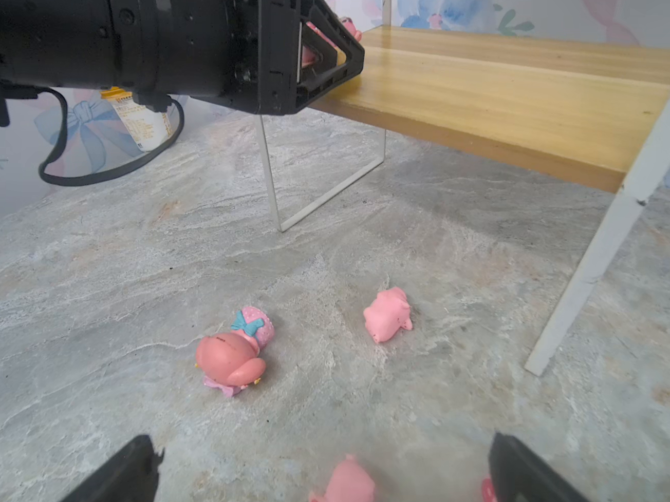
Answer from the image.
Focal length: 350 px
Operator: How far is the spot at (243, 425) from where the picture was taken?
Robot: Approx. 25.0 centimetres.
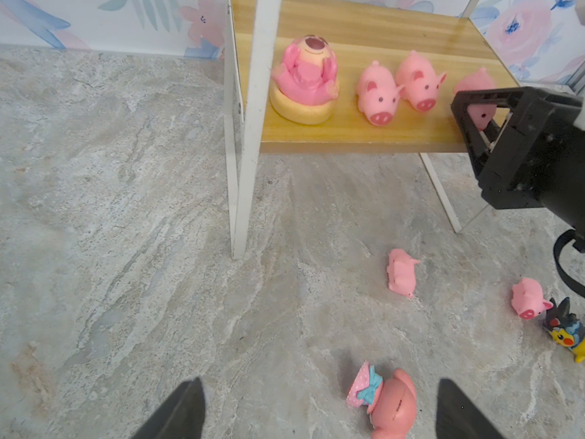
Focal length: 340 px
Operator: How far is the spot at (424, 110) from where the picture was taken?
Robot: Approx. 27.6 centimetres.
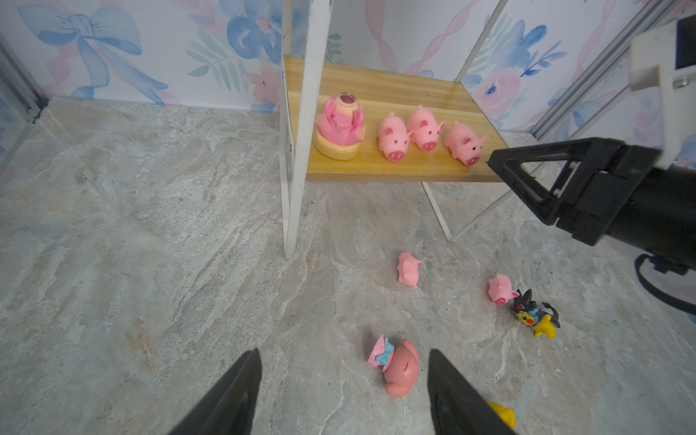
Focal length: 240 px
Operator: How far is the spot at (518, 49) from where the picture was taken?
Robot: Approx. 55.7 centimetres.
